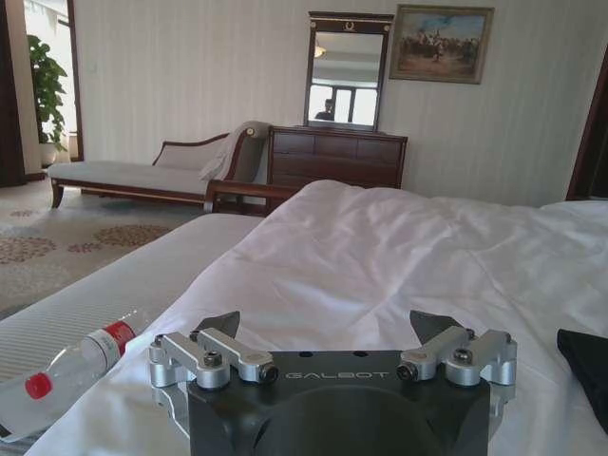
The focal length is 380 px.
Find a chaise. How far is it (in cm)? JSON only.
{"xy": [178, 176], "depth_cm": 322.4}
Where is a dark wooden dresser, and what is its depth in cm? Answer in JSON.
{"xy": [305, 154], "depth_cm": 317.9}
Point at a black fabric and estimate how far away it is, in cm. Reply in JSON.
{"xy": [585, 351], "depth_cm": 44.4}
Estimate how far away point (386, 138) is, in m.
3.059
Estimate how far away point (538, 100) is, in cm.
326.9
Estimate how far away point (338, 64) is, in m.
3.378
